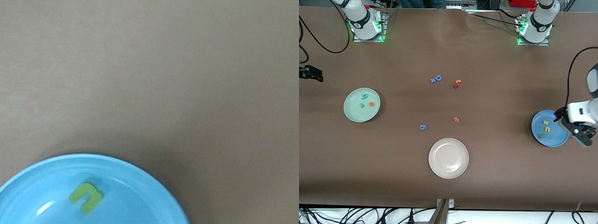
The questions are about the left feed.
From where this photo was taken, how far away is pixel (166,67)? Report lengths in inches.
Answer:
About 15.5 in.
Is pixel (51,119) nearer than 9 in to the camera or not?
Answer:
no
what depth is pixel (30,171) at
Report lengths in inches.
Answer:
That's 14.1 in.
What depth does the camera see pixel (242,189) at? Report lengths in inches.
Answer:
Close to 15.9 in.
What's the camera's distance to pixel (212,21)? Report lengths in inches.
Answer:
It's roughly 15.7 in from the lens.
Quick one: depth of pixel (106,21)? Report lengths in inches.
Answer:
About 15.1 in.
camera to pixel (153,109) distance pls
Report lengths in inches.
Answer:
15.4 in.
